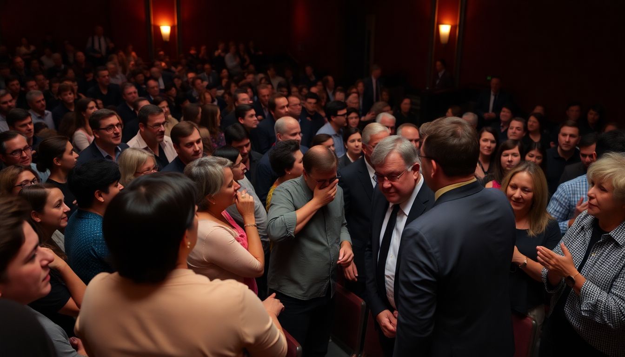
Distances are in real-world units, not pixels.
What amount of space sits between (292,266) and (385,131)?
1.58 metres

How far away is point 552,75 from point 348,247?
7.73 metres

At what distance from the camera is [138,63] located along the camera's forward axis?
11508mm

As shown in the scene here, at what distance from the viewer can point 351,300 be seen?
2.98m

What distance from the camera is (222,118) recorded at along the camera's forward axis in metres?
6.69

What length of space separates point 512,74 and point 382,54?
4457 mm

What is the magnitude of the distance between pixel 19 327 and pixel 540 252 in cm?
225

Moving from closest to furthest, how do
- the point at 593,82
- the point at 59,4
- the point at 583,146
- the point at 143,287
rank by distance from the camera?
the point at 143,287 → the point at 583,146 → the point at 593,82 → the point at 59,4

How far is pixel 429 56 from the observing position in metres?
11.6

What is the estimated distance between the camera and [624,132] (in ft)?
11.9

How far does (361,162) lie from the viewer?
137 inches

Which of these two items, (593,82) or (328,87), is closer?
(593,82)

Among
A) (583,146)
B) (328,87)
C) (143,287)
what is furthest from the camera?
(328,87)

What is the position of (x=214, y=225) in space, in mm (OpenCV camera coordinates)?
(-422, 200, 2082)

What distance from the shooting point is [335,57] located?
14.2 meters

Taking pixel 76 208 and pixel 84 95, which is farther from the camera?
pixel 84 95

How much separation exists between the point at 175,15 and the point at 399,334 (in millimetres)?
15260

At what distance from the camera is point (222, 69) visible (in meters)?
14.0

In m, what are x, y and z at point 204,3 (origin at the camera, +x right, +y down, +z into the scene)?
(-3.46, -5.60, 15.58)

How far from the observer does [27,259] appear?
140 centimetres

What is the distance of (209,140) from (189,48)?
11924 mm

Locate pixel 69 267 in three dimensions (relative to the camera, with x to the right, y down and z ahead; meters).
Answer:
(-1.06, 0.39, 2.12)

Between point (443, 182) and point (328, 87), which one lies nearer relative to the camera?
point (443, 182)
